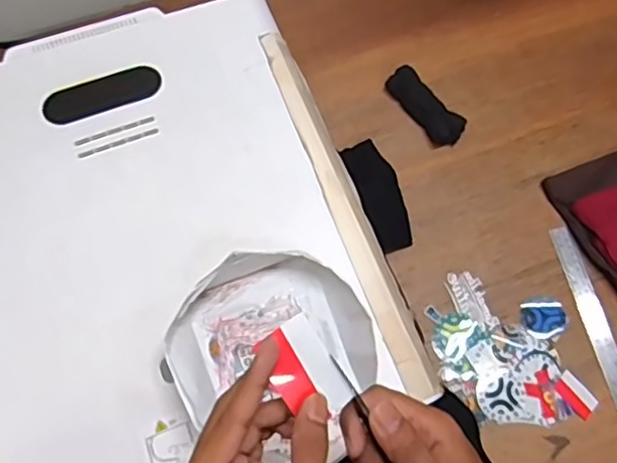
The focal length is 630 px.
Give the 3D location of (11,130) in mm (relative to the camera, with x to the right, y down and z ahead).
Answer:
(-302, -106, 683)

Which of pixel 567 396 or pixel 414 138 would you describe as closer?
pixel 567 396

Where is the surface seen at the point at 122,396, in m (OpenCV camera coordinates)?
(-0.161, 0.143, 0.590)

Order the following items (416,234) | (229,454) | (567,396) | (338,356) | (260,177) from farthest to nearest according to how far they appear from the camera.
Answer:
(416,234), (567,396), (260,177), (338,356), (229,454)

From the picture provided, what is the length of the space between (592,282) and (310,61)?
491 millimetres

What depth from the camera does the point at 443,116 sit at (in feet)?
2.76

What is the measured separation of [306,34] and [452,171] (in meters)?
0.30

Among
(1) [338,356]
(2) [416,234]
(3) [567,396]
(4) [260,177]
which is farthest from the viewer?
(2) [416,234]

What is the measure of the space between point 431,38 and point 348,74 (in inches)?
5.35

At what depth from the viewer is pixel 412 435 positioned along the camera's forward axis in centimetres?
37.9

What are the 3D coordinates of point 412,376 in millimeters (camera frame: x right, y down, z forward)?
(97, 133, 585)

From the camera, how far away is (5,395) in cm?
59.7

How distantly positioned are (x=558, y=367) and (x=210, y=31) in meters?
0.56

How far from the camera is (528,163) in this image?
0.84 meters

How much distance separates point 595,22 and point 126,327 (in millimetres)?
801

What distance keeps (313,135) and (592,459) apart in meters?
0.48

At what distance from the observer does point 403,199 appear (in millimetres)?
818

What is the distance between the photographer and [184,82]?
69.9 centimetres

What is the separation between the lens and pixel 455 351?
753 mm

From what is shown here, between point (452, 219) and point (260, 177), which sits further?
point (452, 219)

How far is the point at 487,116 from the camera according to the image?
2.827 ft

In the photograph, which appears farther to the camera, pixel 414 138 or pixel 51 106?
pixel 414 138

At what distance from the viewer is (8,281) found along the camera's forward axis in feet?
2.06
